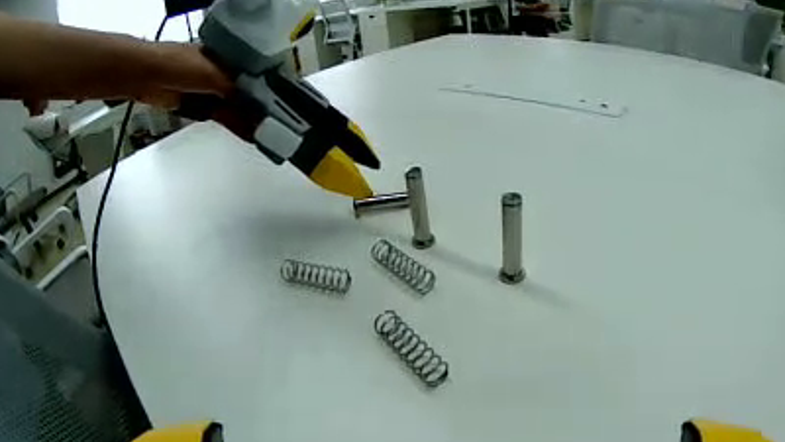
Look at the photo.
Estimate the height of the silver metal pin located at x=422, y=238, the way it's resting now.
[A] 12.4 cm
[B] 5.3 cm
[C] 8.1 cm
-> B
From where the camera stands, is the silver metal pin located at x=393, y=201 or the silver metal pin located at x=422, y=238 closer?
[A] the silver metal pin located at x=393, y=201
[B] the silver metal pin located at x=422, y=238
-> B
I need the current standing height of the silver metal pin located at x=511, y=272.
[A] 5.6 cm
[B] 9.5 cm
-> A
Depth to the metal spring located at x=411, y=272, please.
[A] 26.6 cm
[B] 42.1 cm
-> A
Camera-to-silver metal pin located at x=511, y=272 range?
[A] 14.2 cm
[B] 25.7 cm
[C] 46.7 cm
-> B
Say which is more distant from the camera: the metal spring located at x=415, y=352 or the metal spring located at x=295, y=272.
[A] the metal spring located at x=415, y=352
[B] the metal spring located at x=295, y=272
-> B
